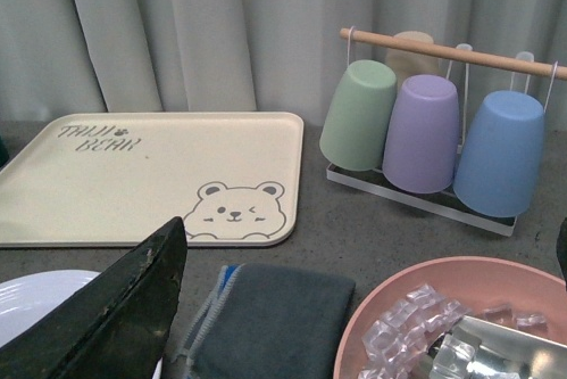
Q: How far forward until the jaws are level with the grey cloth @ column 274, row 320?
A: ~17.3cm.
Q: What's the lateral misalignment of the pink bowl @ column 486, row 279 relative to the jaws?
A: Right by 11.1cm.
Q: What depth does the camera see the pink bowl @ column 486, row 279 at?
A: ~33.4cm.
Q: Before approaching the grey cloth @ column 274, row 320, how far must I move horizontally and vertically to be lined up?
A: Left by 5.2cm, down by 26.3cm.
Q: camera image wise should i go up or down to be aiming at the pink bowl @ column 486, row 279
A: Down.
